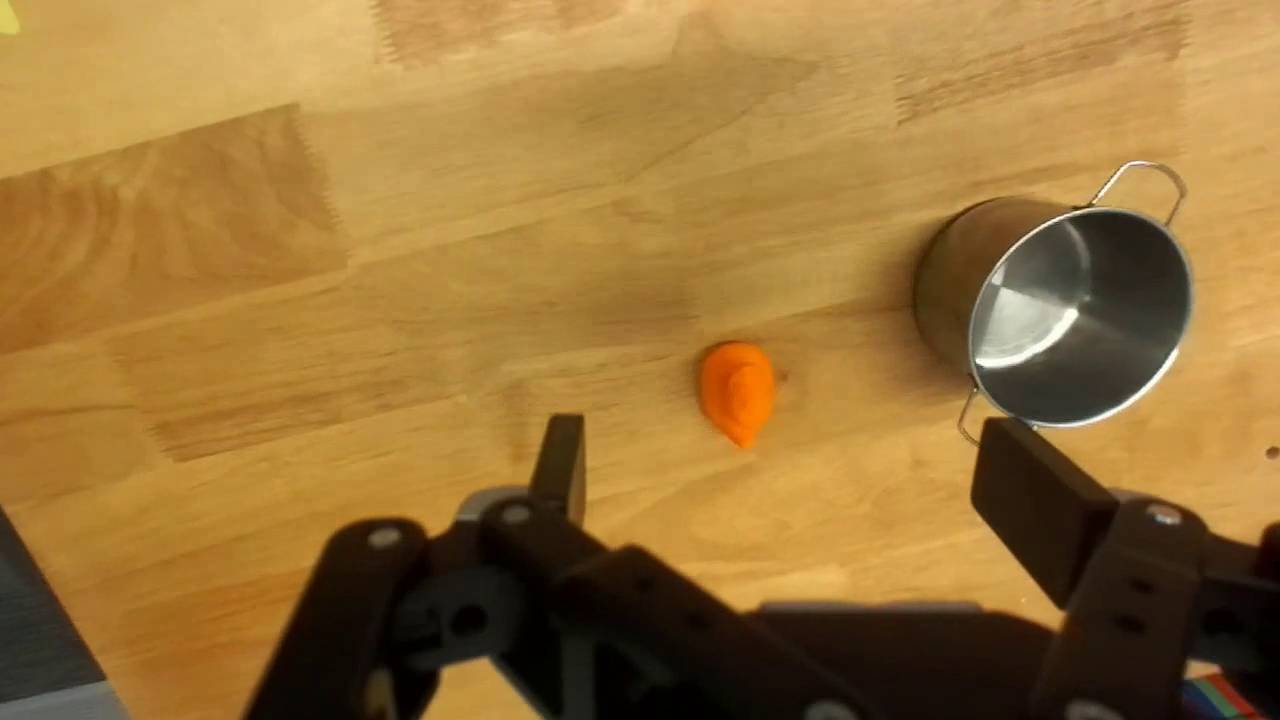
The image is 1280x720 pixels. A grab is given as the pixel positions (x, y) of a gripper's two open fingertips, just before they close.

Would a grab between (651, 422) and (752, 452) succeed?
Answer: No

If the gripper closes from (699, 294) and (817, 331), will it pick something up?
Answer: No

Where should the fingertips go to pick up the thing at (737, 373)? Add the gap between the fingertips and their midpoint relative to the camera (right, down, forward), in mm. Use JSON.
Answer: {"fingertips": [[682, 361], [780, 405]], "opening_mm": 57, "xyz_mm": [45, 10, 376]}

